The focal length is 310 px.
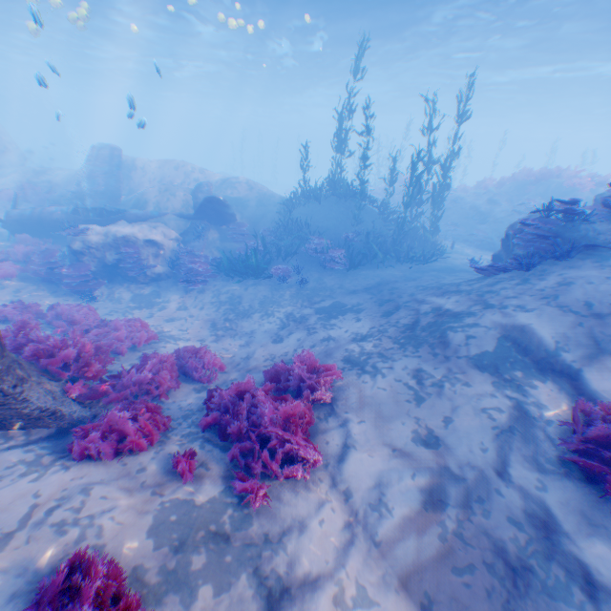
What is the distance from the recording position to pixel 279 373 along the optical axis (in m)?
6.29

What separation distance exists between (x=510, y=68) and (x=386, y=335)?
3332 cm

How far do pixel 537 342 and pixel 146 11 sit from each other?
31152mm

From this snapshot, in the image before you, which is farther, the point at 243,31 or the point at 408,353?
the point at 243,31

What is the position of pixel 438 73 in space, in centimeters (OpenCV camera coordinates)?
(1313, -2283, 3012)

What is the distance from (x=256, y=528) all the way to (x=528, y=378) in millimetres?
4747

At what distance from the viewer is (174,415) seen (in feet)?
17.6

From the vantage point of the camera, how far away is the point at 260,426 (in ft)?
15.2

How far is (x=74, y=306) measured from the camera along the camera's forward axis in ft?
32.4

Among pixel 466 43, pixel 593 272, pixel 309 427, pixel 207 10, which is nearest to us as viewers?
pixel 309 427

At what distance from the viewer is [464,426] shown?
15.0 ft

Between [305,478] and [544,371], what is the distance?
14.3ft

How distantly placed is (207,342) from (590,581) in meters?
8.91

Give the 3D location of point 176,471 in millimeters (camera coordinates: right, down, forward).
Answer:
(-1642, 2102, 3877)

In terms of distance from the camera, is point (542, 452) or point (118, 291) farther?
point (118, 291)

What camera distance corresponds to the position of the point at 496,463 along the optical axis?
4.02 m

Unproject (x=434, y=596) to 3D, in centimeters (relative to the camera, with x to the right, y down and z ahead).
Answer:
(132, 297, 312)

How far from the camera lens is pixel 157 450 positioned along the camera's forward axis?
421cm

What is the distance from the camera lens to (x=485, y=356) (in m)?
5.63

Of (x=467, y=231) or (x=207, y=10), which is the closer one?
(x=467, y=231)

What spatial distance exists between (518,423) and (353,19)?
86.4 feet

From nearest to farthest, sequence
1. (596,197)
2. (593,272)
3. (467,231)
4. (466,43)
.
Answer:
(593,272)
(596,197)
(467,231)
(466,43)

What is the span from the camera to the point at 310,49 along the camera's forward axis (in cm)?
2631
